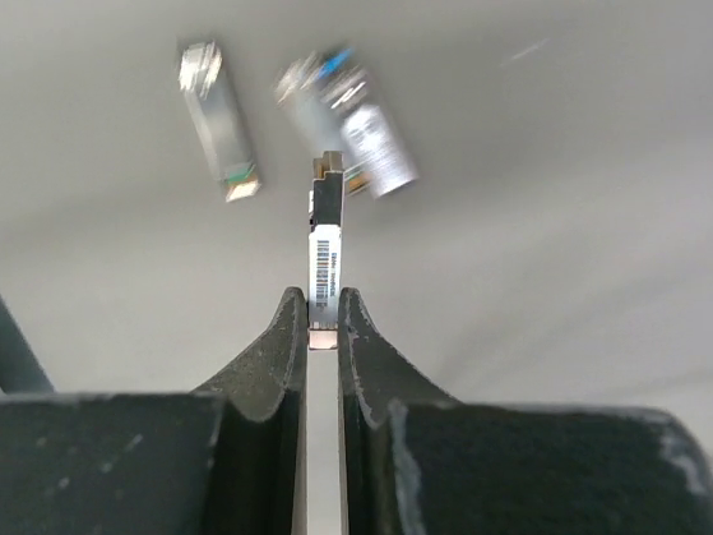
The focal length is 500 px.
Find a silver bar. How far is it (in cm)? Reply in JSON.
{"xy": [207, 91], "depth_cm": 18.6}
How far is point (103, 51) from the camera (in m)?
0.179
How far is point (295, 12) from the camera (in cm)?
17.7
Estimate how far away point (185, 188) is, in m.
0.201
